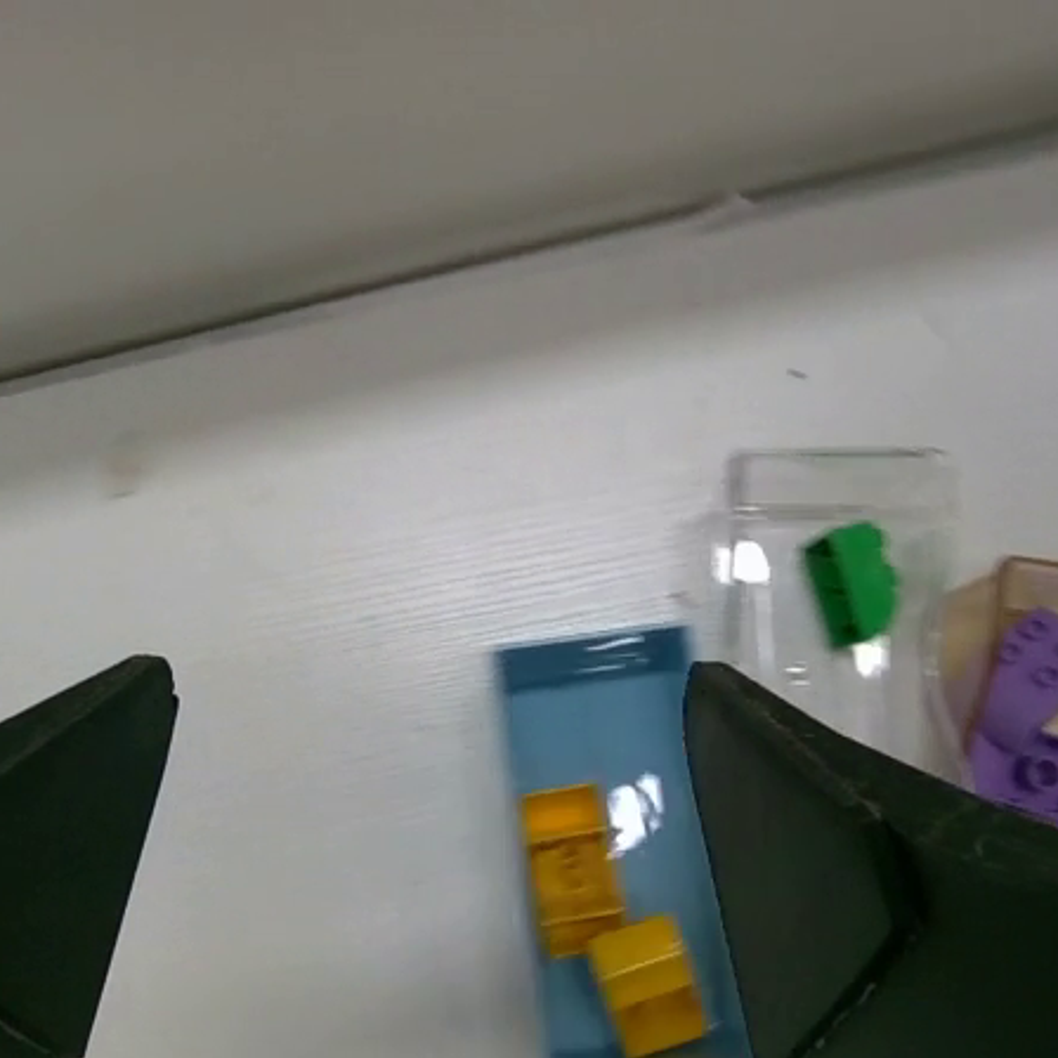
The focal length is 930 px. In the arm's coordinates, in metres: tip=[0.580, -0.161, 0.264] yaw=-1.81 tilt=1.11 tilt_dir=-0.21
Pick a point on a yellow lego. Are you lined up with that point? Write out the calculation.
Yellow lego: pixel (641, 962)
Spot straight below the gripper: (482, 744)
Offset right in the picture ≈ 0.058 m
Offset up in the picture ≈ -0.079 m
Picture right, in the arm's axes = (cos(yaw), sin(yaw)) = (cos(-1.81), sin(-1.81)) = (-0.237, -0.972)
Picture up, in the arm's axes = (-sin(yaw), cos(yaw)) = (0.972, -0.237)
Move = offset right × picture right + offset up × picture up = 0.058 × (-0.237, -0.972) + (-0.079) × (0.972, -0.237) = (-0.091, -0.038) m
Target = tip + move = (0.580, -0.161) + (-0.091, -0.038) = (0.489, -0.199) m
Distance to move = √((-0.091)² + (-0.038)²) = 0.099 m
Lined up (within 0.02 m)? 0.099 ≥ 0.02, so no
